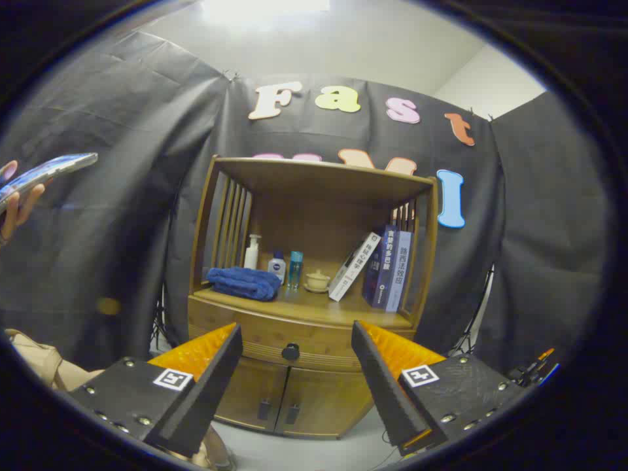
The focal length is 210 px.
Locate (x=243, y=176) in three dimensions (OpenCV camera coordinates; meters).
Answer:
(-0.210, -0.206, 0.604)

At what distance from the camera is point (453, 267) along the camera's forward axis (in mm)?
810

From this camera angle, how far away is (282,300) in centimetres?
54.4

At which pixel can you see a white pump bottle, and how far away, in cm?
(253,251), 71.5 cm

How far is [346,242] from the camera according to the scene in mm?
791

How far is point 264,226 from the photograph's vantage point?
807mm

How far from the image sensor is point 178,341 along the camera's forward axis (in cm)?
76.9

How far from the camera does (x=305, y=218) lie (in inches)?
31.66

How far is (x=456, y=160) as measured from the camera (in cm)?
85.1

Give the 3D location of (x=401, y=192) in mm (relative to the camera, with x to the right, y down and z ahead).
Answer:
(249, -140, 560)

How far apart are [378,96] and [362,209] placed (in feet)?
2.630

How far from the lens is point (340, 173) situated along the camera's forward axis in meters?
0.503

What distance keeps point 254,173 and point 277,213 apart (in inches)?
10.33

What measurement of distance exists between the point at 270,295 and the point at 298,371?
231 millimetres

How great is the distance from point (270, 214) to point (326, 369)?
2.098 feet

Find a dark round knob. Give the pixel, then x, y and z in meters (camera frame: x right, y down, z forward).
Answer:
[290, 352], at (-0.046, 0.285, 0.391)

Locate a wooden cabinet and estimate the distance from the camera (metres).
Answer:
(306, 393), 0.407 metres

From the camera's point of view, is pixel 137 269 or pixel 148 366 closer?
pixel 148 366

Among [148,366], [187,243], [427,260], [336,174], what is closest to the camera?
[148,366]

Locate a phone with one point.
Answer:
(37, 174)

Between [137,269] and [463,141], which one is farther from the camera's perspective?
[463,141]

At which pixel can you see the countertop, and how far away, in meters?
(326, 312), 0.490 meters

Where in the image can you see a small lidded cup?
(318, 281)
